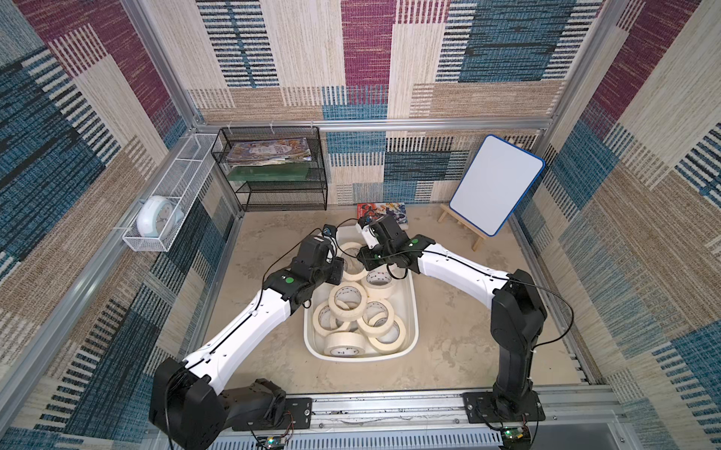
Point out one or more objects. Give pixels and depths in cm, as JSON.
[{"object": "blue framed whiteboard", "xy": [499, 172], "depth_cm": 87.7}, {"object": "wooden easel stand", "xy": [455, 216], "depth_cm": 108.8}, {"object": "colourful book on shelf", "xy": [289, 149], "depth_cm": 87.8}, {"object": "black wire shelf rack", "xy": [283, 165], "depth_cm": 82.9}, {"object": "green book on shelf", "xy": [290, 171], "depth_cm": 104.1}]
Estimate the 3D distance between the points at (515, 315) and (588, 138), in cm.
68.1
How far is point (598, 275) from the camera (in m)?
0.818
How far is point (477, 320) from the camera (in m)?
0.916
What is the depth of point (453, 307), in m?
0.941
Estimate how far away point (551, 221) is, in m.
1.022
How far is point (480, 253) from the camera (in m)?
1.074
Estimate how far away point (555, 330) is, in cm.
90.2
